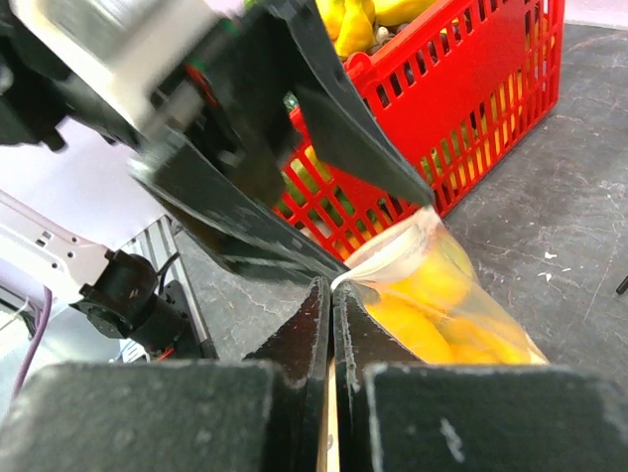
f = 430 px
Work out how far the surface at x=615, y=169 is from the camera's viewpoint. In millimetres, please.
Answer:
434 mm
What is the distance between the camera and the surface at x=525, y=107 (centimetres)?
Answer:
48.0 cm
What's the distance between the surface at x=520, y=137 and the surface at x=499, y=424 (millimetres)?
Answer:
548 mm
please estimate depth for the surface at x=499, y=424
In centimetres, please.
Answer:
3.0 cm
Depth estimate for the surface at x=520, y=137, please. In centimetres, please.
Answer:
50.6 cm
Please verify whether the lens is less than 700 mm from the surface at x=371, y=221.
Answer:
Yep
